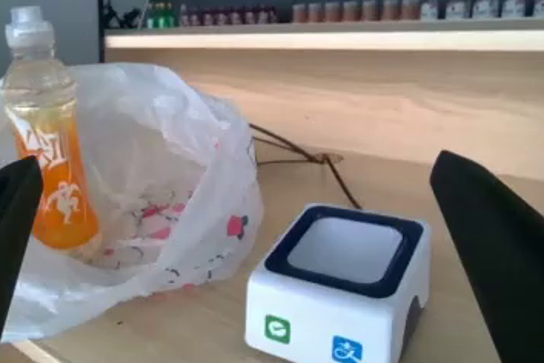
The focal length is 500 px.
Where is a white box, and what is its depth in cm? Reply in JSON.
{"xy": [337, 285], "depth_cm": 31.9}
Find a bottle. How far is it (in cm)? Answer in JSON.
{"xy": [40, 85], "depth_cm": 42.9}
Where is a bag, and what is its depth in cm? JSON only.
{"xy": [166, 143], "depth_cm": 56.2}
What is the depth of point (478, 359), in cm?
33.8
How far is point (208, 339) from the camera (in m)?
0.37
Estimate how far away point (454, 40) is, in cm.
47.1
